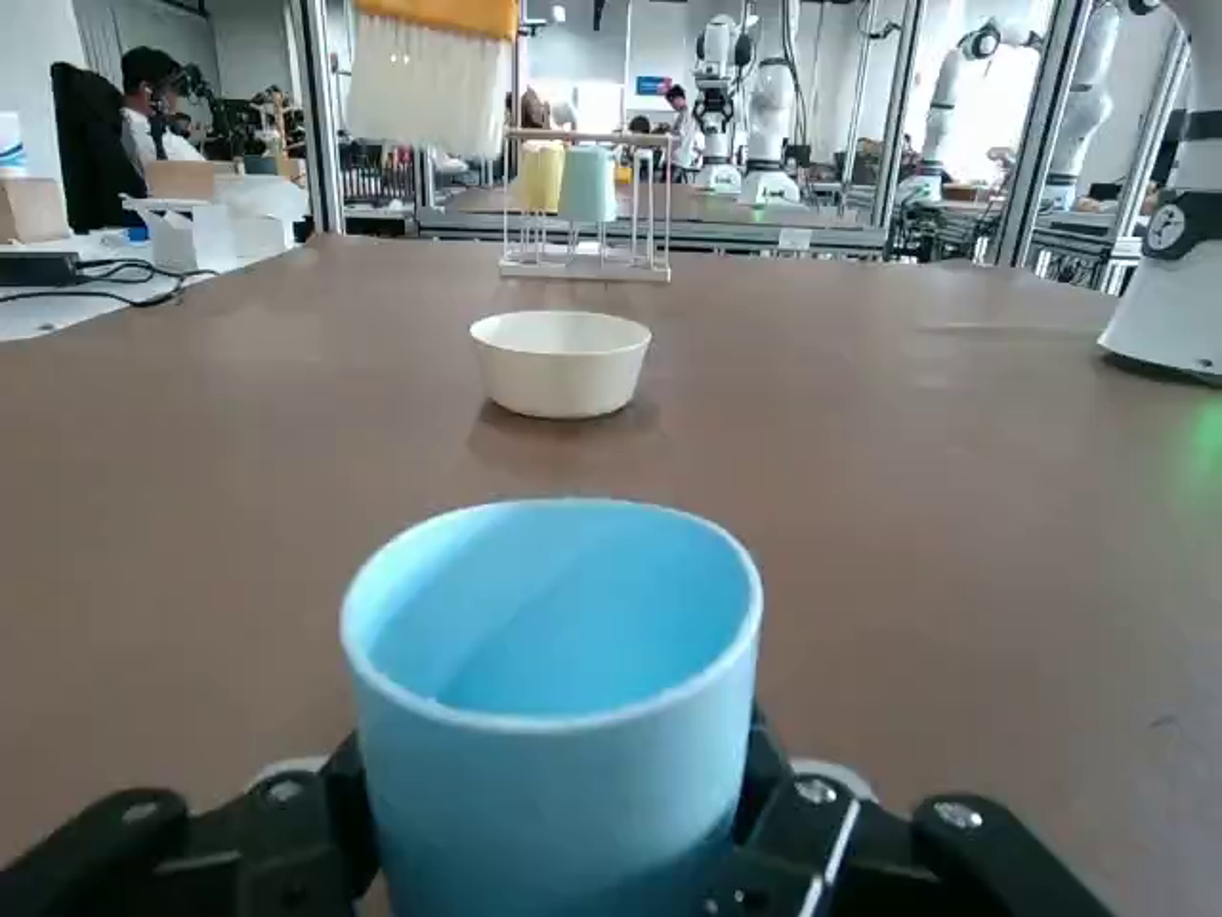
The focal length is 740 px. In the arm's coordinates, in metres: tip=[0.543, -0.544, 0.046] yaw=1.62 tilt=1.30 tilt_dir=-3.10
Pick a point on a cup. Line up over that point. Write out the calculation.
Cup: pixel (556, 690)
Going straight down, the gripper lands at: (573, 870)
Error right in the picture ≈ -0.004 m
Error up in the picture ≈ 0.006 m
Picture right, in the arm's axes = (cos(yaw), sin(yaw)) = (cos(1.62), sin(1.62)) = (-0.049, 0.999)
Picture up, in the arm's axes = (-sin(yaw), cos(yaw)) = (-0.999, -0.049)
Move = error right * picture right + error up * picture up = -0.004 * (-0.049, 0.999) + 0.006 * (-0.999, -0.049) = (-0.006, -0.004) m
Target = tip + move = (0.543, -0.544) + (-0.006, -0.004) = (0.537, -0.548) m
Length of the move = sqrt((-0.006)^2 + (-0.004)^2) = 0.007 m
Already lined up (within 0.02 m)? 0.007 < 0.02, so yes
